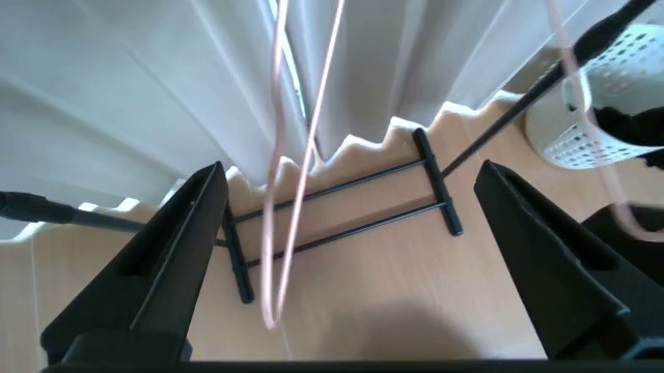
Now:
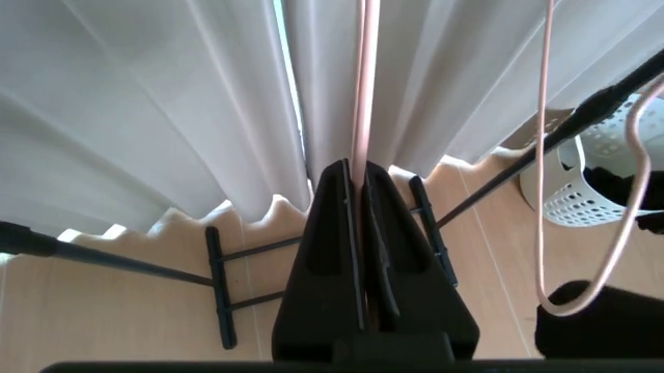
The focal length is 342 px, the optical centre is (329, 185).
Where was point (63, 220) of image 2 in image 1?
[76, 194]
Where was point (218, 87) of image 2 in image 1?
[208, 49]
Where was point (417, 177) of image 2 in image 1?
[420, 128]
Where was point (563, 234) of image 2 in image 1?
[569, 177]
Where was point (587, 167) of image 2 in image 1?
[595, 107]
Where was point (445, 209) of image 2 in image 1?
[449, 159]
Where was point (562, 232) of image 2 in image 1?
[568, 175]
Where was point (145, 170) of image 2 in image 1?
[148, 139]
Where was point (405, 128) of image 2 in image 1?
[404, 79]
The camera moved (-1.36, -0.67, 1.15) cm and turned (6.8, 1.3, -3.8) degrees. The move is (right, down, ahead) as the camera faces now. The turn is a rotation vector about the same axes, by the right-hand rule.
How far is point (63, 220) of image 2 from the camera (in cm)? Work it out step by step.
In image 1: (76, 194)
Lens distortion: small
With the camera's turn undone = (76, 194) rotated by (-6.8, -1.3, 3.8) degrees = (60, 218)
Parallax in x = 60 - 63 = -3 px, too small to triangulate
Estimated depth: about 99.6 cm
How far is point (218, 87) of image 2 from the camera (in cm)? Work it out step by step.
In image 1: (208, 49)
Lens distortion: small
With the camera's turn undone = (208, 49) rotated by (-6.8, -1.3, 3.8) degrees = (212, 86)
Parallax in x = 212 - 218 = -6 px, too small to triangulate
Estimated depth: about 58.8 cm
